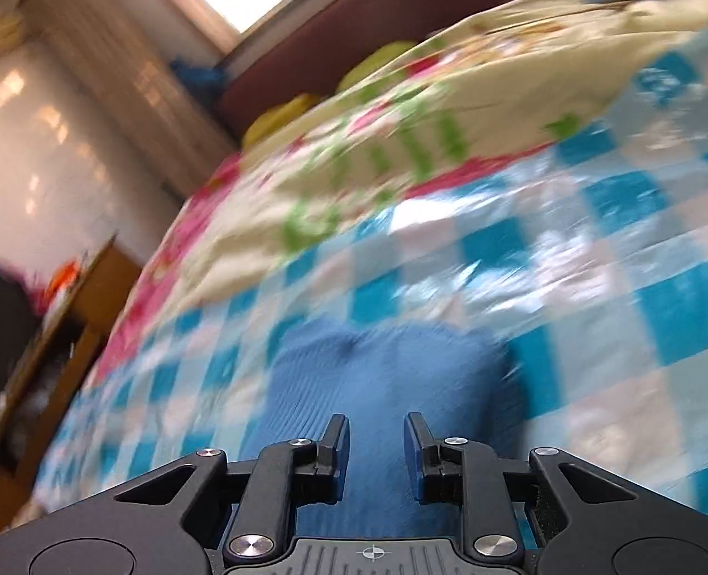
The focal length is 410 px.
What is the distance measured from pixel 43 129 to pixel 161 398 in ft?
7.289

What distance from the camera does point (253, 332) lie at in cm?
46.6

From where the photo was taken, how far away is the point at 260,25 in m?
1.901

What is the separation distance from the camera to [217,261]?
674 mm

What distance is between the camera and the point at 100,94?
1969mm

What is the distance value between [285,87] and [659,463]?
217.5 centimetres

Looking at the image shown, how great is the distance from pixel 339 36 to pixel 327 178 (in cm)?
153.6

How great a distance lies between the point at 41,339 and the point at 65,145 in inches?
50.00

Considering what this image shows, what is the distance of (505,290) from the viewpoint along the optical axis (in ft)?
0.891

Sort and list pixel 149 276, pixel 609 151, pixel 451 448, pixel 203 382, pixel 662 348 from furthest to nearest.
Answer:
pixel 149 276
pixel 203 382
pixel 609 151
pixel 662 348
pixel 451 448

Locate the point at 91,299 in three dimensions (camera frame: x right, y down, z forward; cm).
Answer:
(-98.4, 2.5, 133.7)

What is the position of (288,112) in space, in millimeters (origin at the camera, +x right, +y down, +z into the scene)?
(-312, -821, 1820)

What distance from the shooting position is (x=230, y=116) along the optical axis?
2132 mm

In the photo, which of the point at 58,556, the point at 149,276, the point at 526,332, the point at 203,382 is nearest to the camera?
the point at 58,556

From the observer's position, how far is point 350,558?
0.052 m

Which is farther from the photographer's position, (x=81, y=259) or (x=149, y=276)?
(x=81, y=259)

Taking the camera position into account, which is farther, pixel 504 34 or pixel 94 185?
pixel 94 185

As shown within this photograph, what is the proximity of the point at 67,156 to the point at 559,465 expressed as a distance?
8.391 ft

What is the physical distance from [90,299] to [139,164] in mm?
1272

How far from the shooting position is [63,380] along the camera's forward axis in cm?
114.7

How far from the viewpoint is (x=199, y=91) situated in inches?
81.22

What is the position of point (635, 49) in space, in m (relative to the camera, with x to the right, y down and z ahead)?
(0.249, -0.225, 0.268)

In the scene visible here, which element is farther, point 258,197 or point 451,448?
point 258,197
